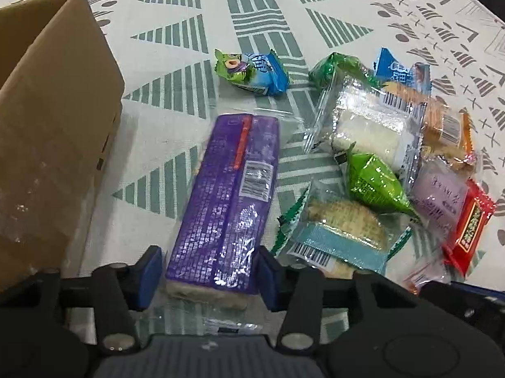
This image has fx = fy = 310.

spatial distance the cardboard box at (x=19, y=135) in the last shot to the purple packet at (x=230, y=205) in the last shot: 9.8 cm
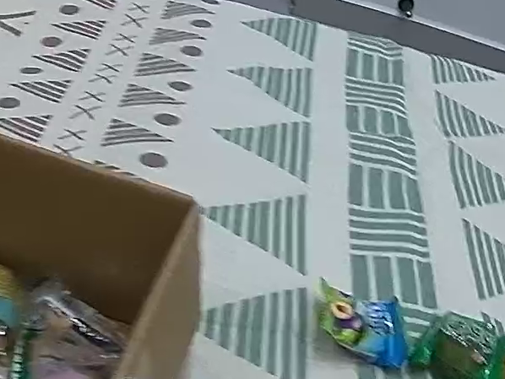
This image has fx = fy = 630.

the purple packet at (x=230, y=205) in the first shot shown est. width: 4.0 cm
